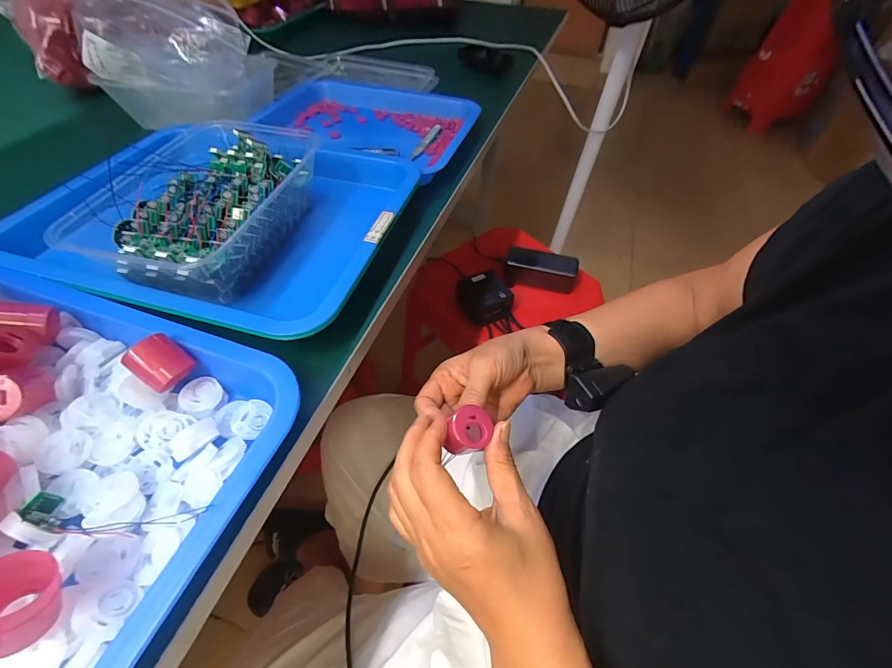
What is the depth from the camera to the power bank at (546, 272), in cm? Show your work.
Edge pixels: (504, 265), (578, 274)
Physical size parallel to the image plane ≈ 13.4 cm
Size in the image = √((578 - 504)² + (274 - 265)²) = 75 px
Focal length ≈ 370 px
Distance = focal length × physical size / size in the image = 370 × 13.4 / 75 = 66.1 cm
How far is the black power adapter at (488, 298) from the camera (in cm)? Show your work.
Edge pixels: (456, 298), (514, 298)
Physical size parallel to the image plane ≈ 9.8 cm
Size in the image = 514 - 456 = 58 px
Distance = focal length × physical size / size in the image = 370 × 9.8 / 58 = 62.5 cm
